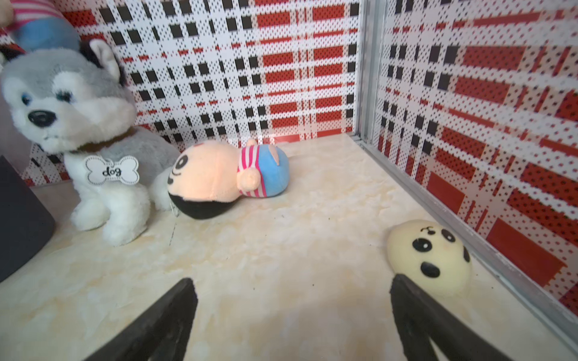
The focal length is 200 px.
how far sideways is the panda ball @ x=428, y=256 from the tool tip
[inches] Right: 4.9 inches.
Depth of the panda ball @ x=428, y=256 from the viewer (inches)? 7.3 inches.
